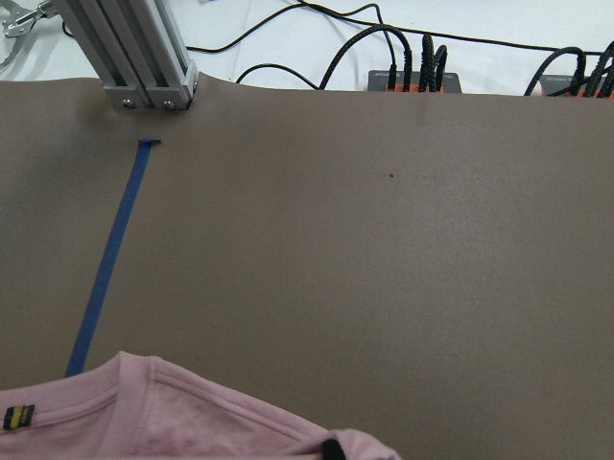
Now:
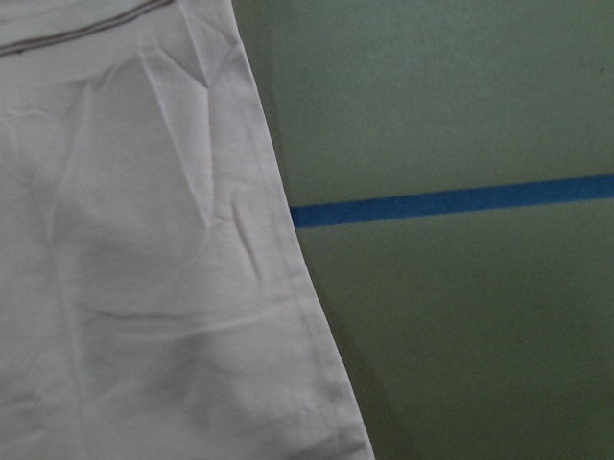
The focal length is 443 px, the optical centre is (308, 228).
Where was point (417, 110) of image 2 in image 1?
out of view
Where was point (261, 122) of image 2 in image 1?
out of view
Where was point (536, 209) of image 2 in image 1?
out of view
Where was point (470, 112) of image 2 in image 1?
out of view
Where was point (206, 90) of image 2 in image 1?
out of view
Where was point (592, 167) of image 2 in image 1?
out of view
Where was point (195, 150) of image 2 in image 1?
out of view
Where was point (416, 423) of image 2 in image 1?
out of view
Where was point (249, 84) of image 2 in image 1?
out of view
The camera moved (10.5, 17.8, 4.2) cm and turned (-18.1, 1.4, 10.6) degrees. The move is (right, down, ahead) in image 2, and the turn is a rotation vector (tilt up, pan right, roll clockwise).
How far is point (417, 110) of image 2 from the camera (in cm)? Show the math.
Match in image 1: out of view, so can't triangulate
Depth ≈ 19.8 cm
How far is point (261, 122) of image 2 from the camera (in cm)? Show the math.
Match in image 1: out of view, so can't triangulate
Depth ≈ 19.7 cm
